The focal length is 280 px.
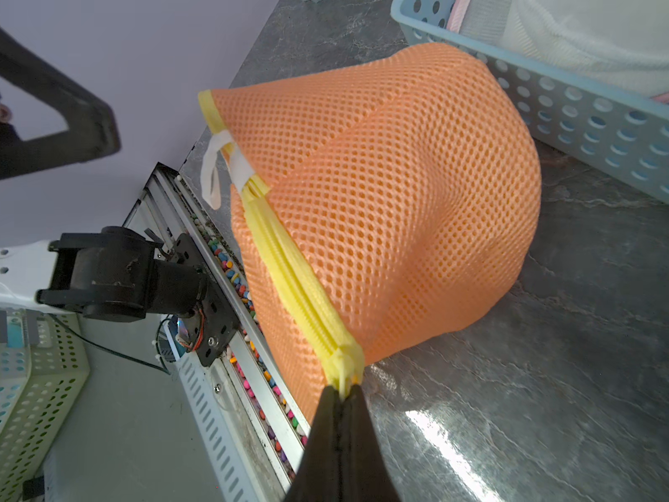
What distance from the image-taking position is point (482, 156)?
0.12m

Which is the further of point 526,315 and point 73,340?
point 73,340

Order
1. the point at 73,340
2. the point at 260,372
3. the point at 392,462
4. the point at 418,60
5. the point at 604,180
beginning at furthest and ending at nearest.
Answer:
the point at 73,340 → the point at 260,372 → the point at 392,462 → the point at 604,180 → the point at 418,60

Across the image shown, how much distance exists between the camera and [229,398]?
0.33m

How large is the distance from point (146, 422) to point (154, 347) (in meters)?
0.09

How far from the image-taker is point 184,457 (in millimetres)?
344

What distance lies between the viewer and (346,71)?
0.13 m

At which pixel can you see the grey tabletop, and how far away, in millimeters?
(438,438), 211 millimeters

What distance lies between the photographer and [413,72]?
12.3cm

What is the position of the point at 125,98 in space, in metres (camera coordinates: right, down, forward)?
(-0.348, -0.237, 0.465)

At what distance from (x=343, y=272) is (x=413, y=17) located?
23.3cm

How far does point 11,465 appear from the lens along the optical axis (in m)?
0.47

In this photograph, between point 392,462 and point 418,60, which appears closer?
point 418,60

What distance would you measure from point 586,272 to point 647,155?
7.2 centimetres

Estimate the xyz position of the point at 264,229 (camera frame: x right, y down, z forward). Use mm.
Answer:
(-24, -7, 97)

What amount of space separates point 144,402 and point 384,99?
1.605 feet

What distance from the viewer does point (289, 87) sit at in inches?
4.83

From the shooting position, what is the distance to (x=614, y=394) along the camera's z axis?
168mm
